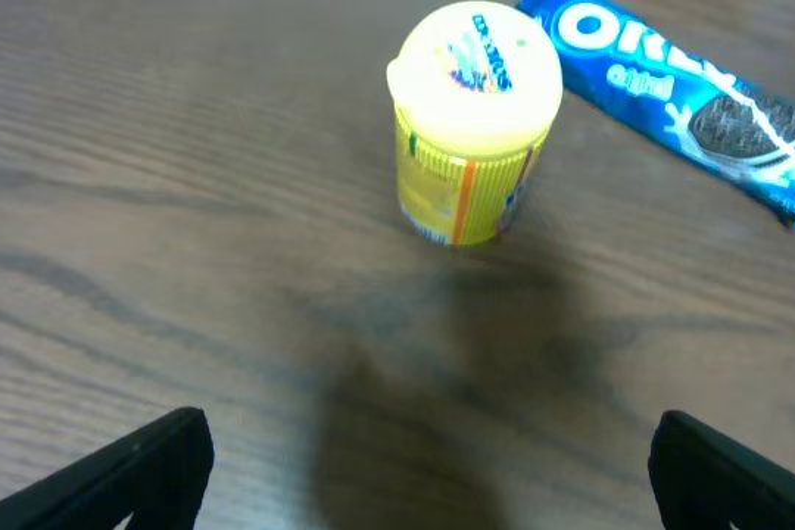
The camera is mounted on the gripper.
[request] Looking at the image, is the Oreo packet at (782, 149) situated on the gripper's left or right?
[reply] Right.
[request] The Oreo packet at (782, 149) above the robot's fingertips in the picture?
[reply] Yes.
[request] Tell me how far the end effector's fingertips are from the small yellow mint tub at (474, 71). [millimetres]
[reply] 108 millimetres.
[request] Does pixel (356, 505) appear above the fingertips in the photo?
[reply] No.
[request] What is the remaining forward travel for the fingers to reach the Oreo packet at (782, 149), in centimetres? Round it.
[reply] 14 centimetres.
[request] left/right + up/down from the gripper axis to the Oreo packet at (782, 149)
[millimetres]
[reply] 159 millimetres to the right, 26 millimetres up.
